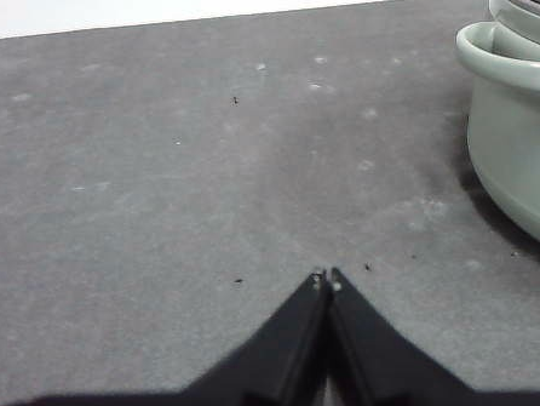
Looking through the camera, point (210, 136) is about 0.46 metres away.
Comparing point (483, 147) with point (482, 318), the object at greater depth is point (483, 147).
By my estimate, point (349, 70) is 0.55 metres from the camera.
Measured in 3D, the distance from point (298, 61) to point (483, 147) is 0.32 metres.
From where the picture was taken, point (188, 341) is about 0.28 metres away.
Point (298, 61) is at a depth of 0.59 metres.
The segment joining point (349, 70) and point (506, 144) has a length of 0.30 metres.
The direct distance between point (210, 136) and point (482, 318) works out to 0.27 metres.
